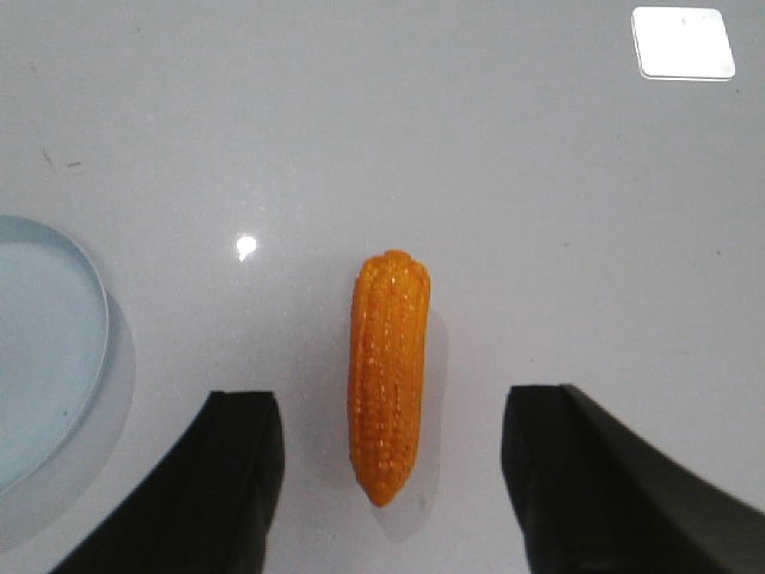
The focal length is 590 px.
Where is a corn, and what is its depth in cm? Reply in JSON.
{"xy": [391, 295], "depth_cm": 33.4}
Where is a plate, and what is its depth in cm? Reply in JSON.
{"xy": [54, 307], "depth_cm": 37.7}
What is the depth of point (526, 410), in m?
0.106
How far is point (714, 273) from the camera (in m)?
0.389
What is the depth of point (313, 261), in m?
0.393
